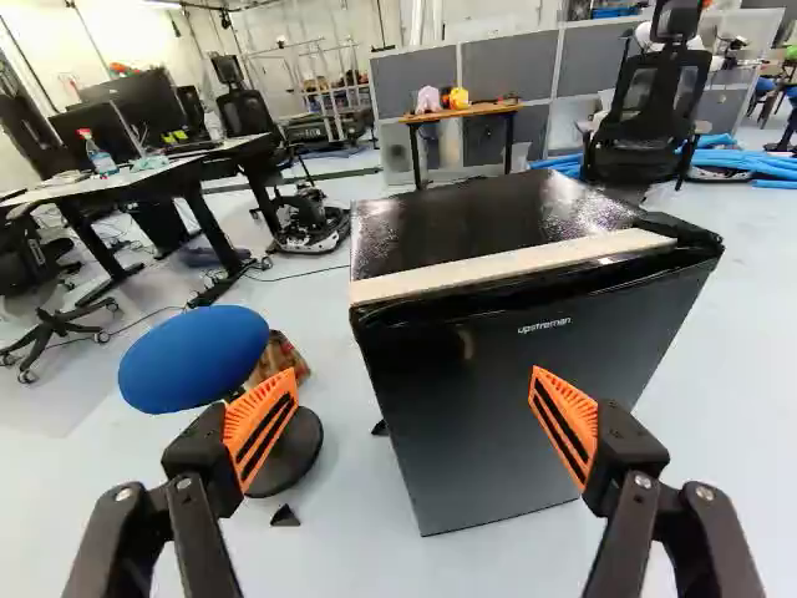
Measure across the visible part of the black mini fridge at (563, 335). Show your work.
True size ~ 44.3 cm
Edges: (369, 373), (687, 311)
Size in pixels = sqrt((687 - 369)**2 + (373 - 311)**2) = 324 px
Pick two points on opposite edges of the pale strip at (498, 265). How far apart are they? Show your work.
True size ~ 41.2 cm
Edges: (350, 293), (660, 235)
Size in pixels = sqrt((660 - 350)**2 + (293 - 235)**2) = 315 px
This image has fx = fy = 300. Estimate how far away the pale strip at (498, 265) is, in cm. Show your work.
Depth = focal length * true size / size in pixels = 300 * 41.2 / 315 = 39.2 cm
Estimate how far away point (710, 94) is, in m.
2.46
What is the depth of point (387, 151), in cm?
322.2
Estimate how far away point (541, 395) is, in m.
0.17
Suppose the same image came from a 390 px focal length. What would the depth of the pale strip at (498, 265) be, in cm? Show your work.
Depth = focal length * true size / size in pixels = 390 * 41.2 / 315 = 51.0 cm
